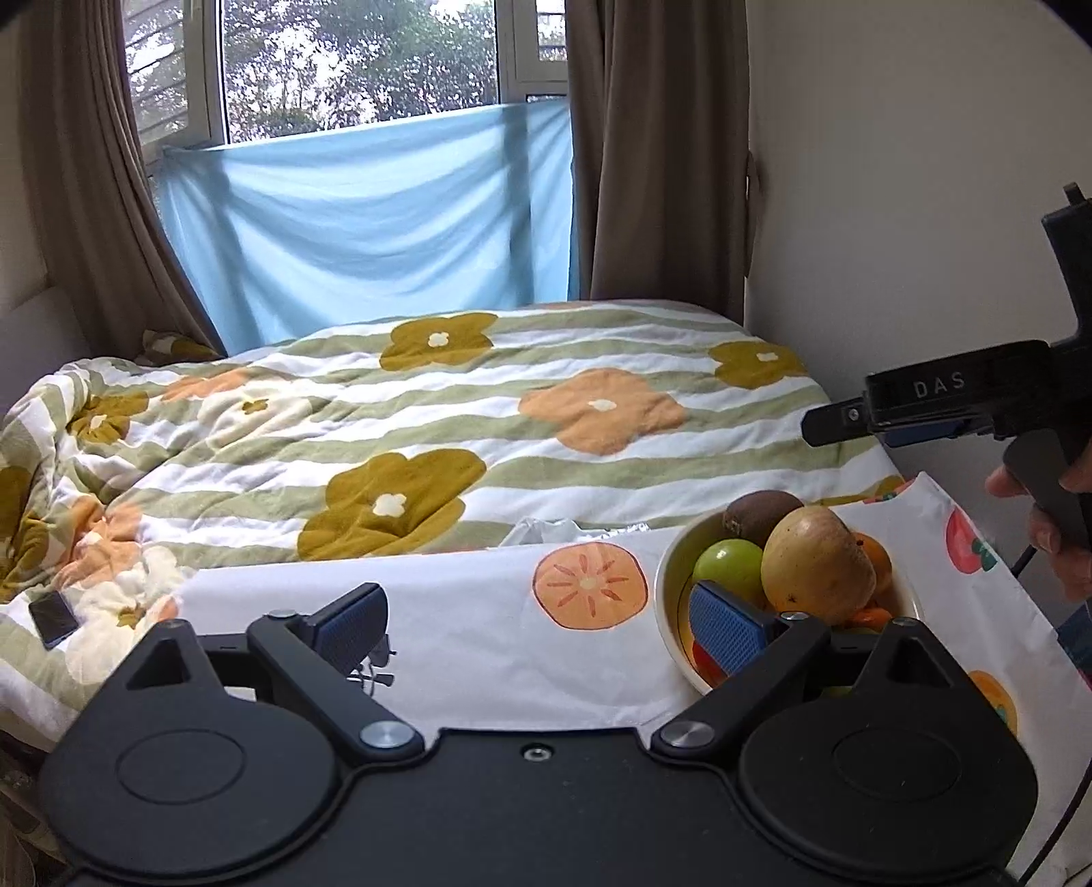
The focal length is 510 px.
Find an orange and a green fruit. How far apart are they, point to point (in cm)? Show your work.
Orange: at (589, 586), depth ~ 36.8 cm
Green fruit: at (734, 561), depth ~ 31.4 cm
Gap in the image plane ~ 9.4 cm
Depth gap = 36.8 - 31.4 = 5.4 cm
Distance = sqrt(gap in the image plane**2 + depth gap**2) = sqrt(9.4**2 + 5.4**2) = 10.8 cm
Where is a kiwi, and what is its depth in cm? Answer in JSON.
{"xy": [752, 516], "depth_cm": 35.4}
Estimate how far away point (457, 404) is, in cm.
94.4
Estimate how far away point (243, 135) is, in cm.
111.9
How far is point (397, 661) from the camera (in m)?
0.319
